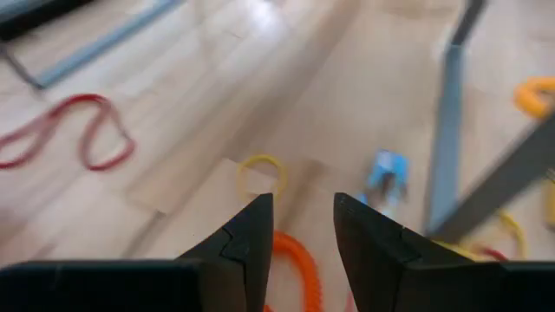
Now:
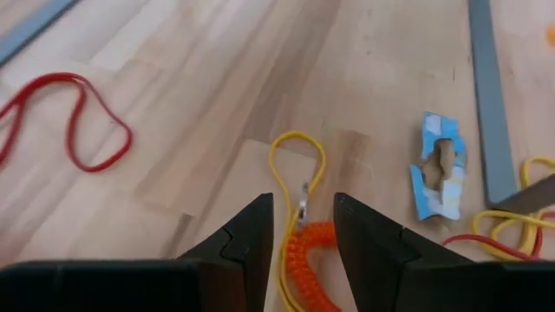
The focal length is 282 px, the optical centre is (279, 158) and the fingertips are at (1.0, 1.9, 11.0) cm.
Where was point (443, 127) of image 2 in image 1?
[392, 164]
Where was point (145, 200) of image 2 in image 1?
[130, 198]
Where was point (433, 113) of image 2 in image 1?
[386, 151]
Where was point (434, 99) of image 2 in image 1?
[391, 140]
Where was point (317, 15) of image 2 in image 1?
[307, 64]
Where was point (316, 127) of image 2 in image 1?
[282, 154]
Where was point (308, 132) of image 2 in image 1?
[275, 157]
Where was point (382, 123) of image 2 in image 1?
[341, 156]
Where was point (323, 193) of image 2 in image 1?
[277, 209]
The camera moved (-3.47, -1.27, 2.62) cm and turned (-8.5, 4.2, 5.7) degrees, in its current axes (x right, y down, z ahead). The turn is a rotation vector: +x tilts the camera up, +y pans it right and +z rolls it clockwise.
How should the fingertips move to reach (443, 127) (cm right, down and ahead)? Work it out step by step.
Match in image 1: (392, 164)
Lens distortion: small
With the camera's turn undone = (392, 164) rotated by (8.5, -4.2, -5.7) degrees = (368, 112)
Shift in x = 368 - 443 = -75 px
Pixels from centre = 368 - 279 = 89 px
Depth = (focal length * move right - pixels from centre * move ahead) / shift = (282 * (-3.47) - 89 * 2.62) / (-75) = (-978.54 - 233.18) / (-75) = -1211.72 / (-75) = 16.2 cm
Right of the camera = (x - centre x) * depth / focal length = (443 - 279) * 16.2 / 282 = 9.4 cm
Down from the camera = (y - centre y) * depth / focal length = (127 - 158) * 16.2 / 282 = -1.8 cm
Offset = (right, down, depth) - fingertips = (9.4, -1.8, 16.2) - (1.0, 1.9, 11.0) = (8.4, -3.7, 5.2) cm
Between the fingers? no
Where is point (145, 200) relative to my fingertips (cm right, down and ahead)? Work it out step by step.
Match in image 1: (130, 198)
Lens distortion: small
With the camera's turn undone = (130, 198) rotated by (8.5, -4.2, -5.7) degrees = (108, 173)
Shift in x = 108 - 145 = -37 px
Pixels from centre = 108 - 279 = -171 px
Depth = (focal length * move right - pixels from centre * move ahead) / shift = (282 * (-3.47) - (-171) * 2.62) / (-37) = (-978.54 - (-448.02)) / (-37) = -530.52 / (-37) = 14.3 cm
Right of the camera = (x - centre x) * depth / focal length = (145 - 279) * 14.3 / 282 = -6.8 cm
Down from the camera = (y - centre y) * depth / focal length = (200 - 158) * 14.3 / 282 = 2.1 cm
Offset = (right, down, depth) - fingertips = (-6.8, 2.1, 14.3) - (1.0, 1.9, 11.0) = (-7.8, 0.2, 3.3) cm
Between the fingers? no
